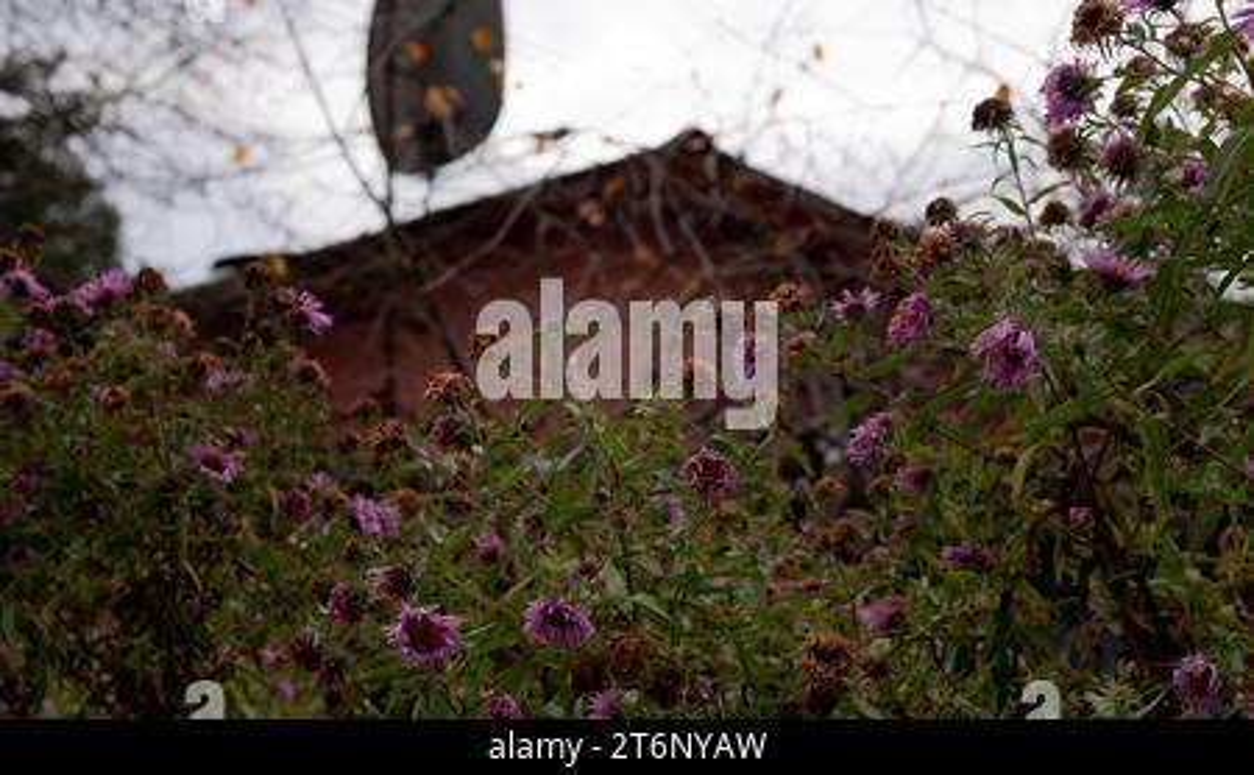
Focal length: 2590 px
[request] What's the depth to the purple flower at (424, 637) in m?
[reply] approximately 1.34m
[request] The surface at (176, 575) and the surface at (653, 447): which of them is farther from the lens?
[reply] the surface at (176, 575)
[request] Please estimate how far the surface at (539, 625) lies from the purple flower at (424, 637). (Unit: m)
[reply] approximately 0.06m
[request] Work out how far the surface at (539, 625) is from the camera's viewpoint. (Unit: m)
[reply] approximately 1.34m
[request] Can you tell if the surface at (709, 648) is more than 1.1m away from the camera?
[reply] yes
